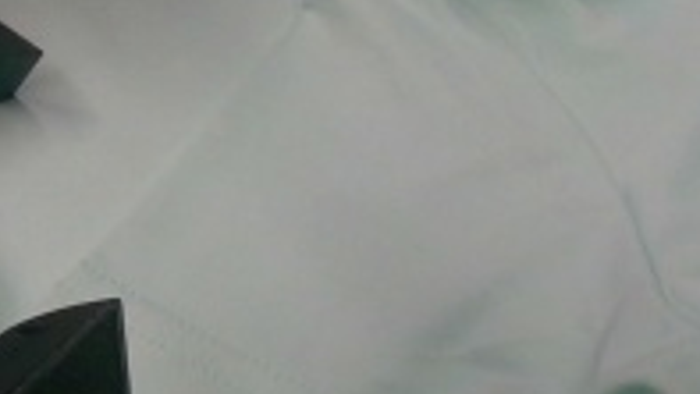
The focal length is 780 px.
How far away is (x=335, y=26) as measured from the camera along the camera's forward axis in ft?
0.628

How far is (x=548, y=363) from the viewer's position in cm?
13.3

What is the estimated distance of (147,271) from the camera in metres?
0.153

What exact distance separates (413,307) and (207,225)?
0.046 meters

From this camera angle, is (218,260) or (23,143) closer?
(218,260)

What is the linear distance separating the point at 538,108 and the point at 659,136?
0.086ft

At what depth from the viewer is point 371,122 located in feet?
0.562

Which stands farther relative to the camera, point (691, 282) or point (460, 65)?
point (460, 65)

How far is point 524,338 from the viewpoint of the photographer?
0.447 ft

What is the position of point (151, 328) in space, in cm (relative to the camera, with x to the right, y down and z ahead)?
(-3.7, 2.5, 14.5)

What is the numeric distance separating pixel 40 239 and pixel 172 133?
0.036 meters

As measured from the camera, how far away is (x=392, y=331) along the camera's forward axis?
140 mm

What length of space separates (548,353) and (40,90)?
129 mm

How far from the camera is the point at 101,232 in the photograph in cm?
16.0

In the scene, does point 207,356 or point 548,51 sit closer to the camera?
point 207,356

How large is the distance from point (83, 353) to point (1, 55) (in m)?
0.108

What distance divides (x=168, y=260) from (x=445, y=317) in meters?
0.056

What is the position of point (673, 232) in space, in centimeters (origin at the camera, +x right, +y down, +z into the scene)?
(6.3, 0.7, 14.7)

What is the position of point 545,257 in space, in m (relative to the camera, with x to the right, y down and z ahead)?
(0.038, 0.012, 0.146)

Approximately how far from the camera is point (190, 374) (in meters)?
0.139

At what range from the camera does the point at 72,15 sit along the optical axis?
201mm
